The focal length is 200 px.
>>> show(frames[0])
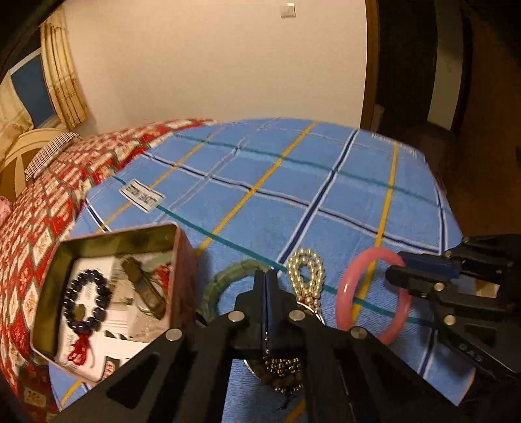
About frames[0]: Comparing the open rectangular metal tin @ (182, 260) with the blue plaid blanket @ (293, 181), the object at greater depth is the blue plaid blanket.
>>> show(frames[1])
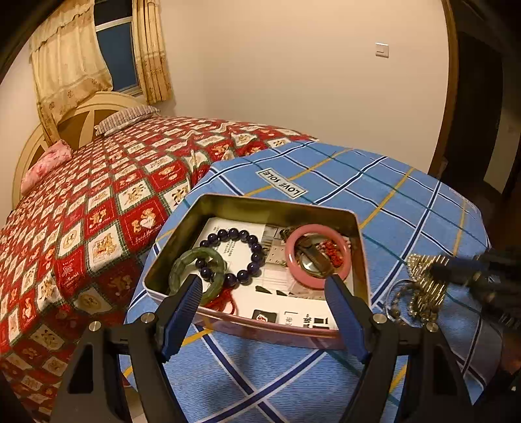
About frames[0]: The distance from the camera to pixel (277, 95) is 42.5 inches.
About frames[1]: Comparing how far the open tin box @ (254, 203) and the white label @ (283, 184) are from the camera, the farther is the white label.
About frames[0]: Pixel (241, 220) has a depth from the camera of 8.5 inches.
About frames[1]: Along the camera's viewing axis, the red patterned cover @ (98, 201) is 14.2 inches out.
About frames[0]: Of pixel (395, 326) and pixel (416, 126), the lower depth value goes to pixel (395, 326).
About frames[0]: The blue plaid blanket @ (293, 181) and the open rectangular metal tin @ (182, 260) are 6.4 inches apart.
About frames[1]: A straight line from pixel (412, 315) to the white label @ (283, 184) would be 11.2 inches long.
